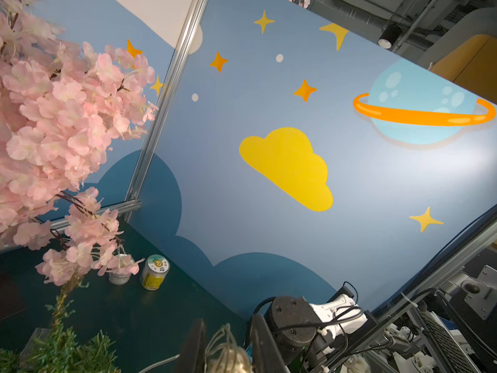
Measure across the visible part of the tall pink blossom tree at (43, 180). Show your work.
Real span: about 39.1 cm
Opposite edges: (43, 20), (43, 274)
Span in the image = 274 - 20 = 254 px
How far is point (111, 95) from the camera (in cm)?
32.2
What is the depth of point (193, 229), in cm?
87.3
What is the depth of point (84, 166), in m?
0.33
